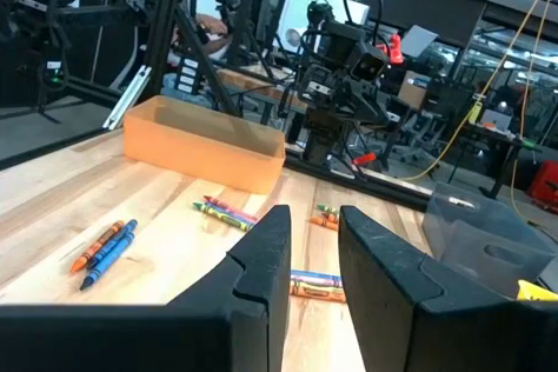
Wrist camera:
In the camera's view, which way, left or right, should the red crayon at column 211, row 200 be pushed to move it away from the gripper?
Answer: left
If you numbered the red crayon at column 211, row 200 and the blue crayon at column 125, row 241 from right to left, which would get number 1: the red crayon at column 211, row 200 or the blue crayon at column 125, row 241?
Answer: the red crayon
